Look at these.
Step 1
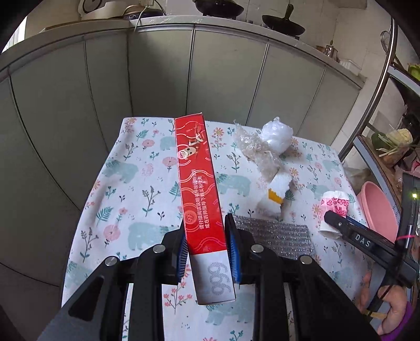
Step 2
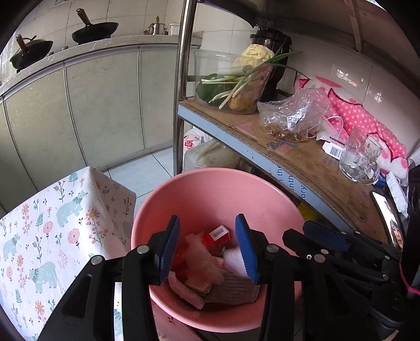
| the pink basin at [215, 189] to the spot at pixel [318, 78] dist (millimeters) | 510 |
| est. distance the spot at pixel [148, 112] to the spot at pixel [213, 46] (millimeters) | 542 |
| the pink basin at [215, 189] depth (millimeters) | 266 |
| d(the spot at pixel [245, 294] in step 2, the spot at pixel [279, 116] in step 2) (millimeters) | 328 |
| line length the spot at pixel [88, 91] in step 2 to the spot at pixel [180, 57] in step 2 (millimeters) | 546 |
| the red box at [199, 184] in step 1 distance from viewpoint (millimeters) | 106 |
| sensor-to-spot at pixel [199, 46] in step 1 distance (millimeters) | 641 |
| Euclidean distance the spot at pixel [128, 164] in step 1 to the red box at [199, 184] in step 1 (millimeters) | 175 |
